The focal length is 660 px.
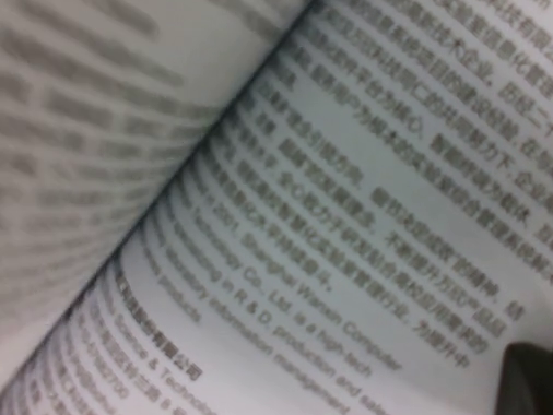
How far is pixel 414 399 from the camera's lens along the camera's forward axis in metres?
0.12

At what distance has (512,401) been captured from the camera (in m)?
0.11

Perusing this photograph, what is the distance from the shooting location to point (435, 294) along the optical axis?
0.12 m

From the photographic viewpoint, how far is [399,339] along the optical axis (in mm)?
125

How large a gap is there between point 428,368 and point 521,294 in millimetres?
22

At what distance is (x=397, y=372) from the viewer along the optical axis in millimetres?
125

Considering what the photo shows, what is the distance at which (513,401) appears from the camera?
0.11 meters

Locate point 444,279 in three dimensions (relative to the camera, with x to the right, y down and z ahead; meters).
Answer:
(0.031, 0.013, 0.123)

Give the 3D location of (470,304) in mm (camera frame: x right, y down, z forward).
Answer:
(36, 18, 122)

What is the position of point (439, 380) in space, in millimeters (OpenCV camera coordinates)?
(31, 33, 124)

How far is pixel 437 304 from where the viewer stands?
0.12 m

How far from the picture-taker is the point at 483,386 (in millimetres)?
123

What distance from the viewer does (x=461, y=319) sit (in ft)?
0.40
